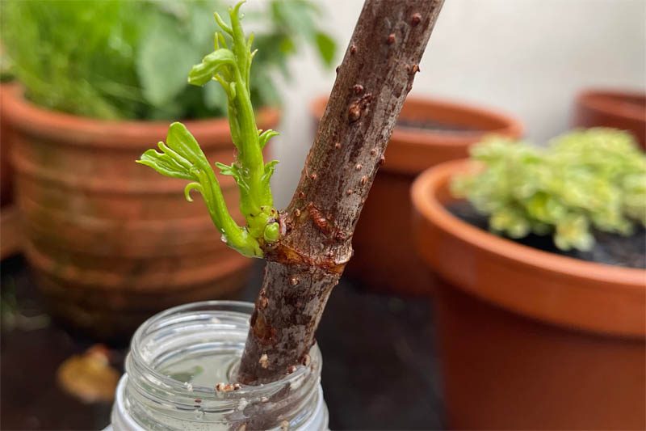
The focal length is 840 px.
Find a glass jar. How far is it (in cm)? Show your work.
Position in the image: (195, 373)
Endpoints: (126, 362), (321, 396)
Span in the image = sqrt((321 - 126)^2 + (396 - 362)^2) = 198 px
Real span: about 6.3 cm
Distance from the camera = focal length * real span / span in the image = 840 * 6.3 / 198 = 26.7 cm
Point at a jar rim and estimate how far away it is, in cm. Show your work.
Position in the image: (204, 389)
Endpoints: (132, 339), (304, 378)
Span in the image = sqrt((304 - 132)^2 + (378 - 339)^2) = 176 px
Real span: about 5.6 cm
Distance from the camera = focal length * real span / span in the image = 840 * 5.6 / 176 = 26.7 cm
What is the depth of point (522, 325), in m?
0.36
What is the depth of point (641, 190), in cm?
39.5
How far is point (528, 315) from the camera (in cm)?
35.3
